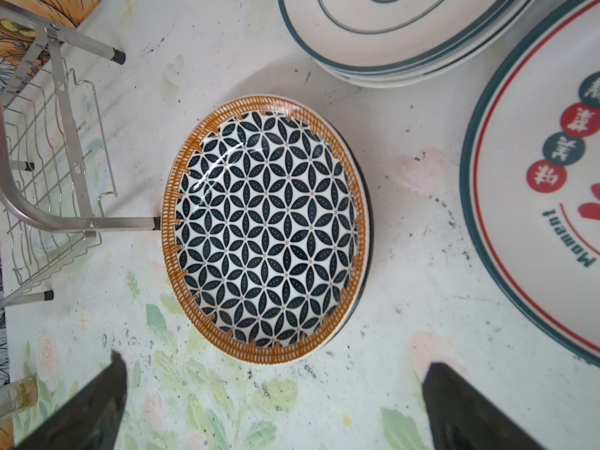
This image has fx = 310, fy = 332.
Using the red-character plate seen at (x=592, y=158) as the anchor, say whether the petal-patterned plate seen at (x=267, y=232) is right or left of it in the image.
left

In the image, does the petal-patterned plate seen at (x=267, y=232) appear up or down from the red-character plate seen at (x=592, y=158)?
down

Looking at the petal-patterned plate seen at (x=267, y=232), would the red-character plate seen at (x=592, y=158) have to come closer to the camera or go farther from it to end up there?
farther

